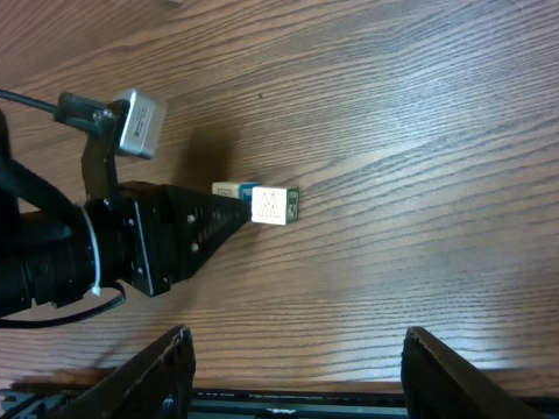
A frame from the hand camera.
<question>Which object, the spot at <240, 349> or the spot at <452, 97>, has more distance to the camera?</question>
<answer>the spot at <240, 349></answer>
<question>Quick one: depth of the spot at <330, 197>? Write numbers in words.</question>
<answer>thirty-two centimetres</answer>
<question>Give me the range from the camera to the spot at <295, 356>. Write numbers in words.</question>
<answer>thirty-five centimetres</answer>
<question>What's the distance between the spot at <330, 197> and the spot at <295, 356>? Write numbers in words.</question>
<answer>fifteen centimetres</answer>
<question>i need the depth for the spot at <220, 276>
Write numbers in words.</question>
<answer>thirty-seven centimetres</answer>
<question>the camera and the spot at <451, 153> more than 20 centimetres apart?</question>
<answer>yep</answer>
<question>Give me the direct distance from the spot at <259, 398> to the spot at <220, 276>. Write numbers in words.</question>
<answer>twelve centimetres</answer>
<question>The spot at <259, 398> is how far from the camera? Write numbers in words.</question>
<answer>thirty-six centimetres</answer>
